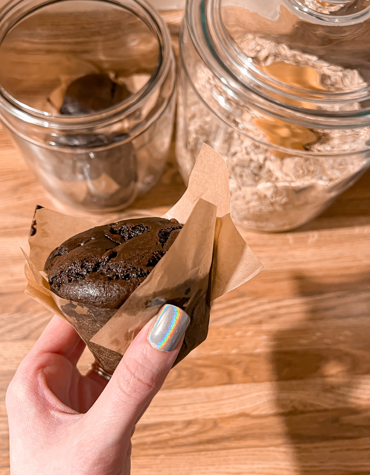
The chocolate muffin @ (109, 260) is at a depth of 25.6 centimetres.
